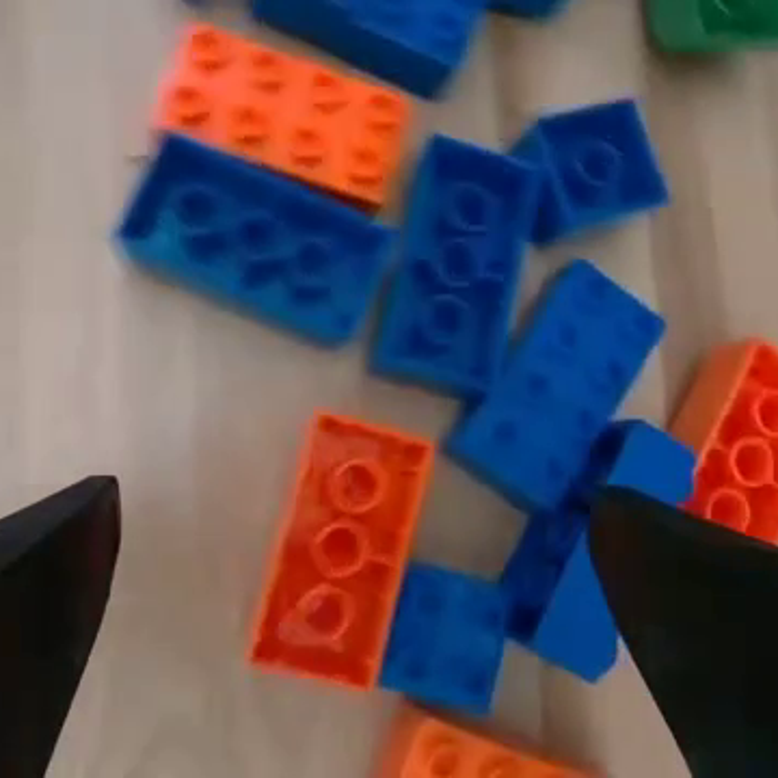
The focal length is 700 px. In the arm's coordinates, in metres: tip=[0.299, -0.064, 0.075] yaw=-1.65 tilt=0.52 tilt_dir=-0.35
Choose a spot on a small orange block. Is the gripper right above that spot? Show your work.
Small orange block: pixel (759, 411)
Where the gripper would land: (304, 512)
Offset right in the picture ~ 0.128 m
Offset up in the picture ~ 0.027 m
Picture right, in the arm's axes = (cos(yaw), sin(yaw)) = (cos(-1.65), sin(-1.65)) = (-0.079, -0.997)
Picture up, in the arm's axes = (-sin(yaw), cos(yaw)) = (0.997, -0.079)
Move = offset right * picture right + offset up * picture up = 0.128 * (-0.079, -0.997) + 0.027 * (0.997, -0.079) = (0.017, -0.130) m
Target = tip + move = (0.299, -0.064) + (0.017, -0.130) = (0.316, -0.194) m
Distance to move = sqrt(0.017**2 + (-0.130)**2) = 0.131 m
Lined up (within 0.02 m)? 0.131 >= 0.02, so no
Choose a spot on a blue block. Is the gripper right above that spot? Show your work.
Blue block: pixel (225, 227)
Where the gripper would land: (304, 512)
Offset right in the picture ~ -0.021 m
Offset up in the picture ~ 0.071 m
Picture right, in the arm's axes = (cos(yaw), sin(yaw)) = (cos(-1.65), sin(-1.65)) = (-0.079, -0.997)
Picture up, in the arm's axes = (-sin(yaw), cos(yaw)) = (0.997, -0.079)
Move = offset right * picture right + offset up * picture up = -0.021 * (-0.079, -0.997) + 0.071 * (0.997, -0.079) = (0.072, 0.015) m
Target = tip + move = (0.299, -0.064) + (0.072, 0.015) = (0.371, -0.049) m
Distance to move = sqrt(0.072**2 + 0.015**2) = 0.074 m
Lined up (within 0.02 m)? 0.074 >= 0.02, so no
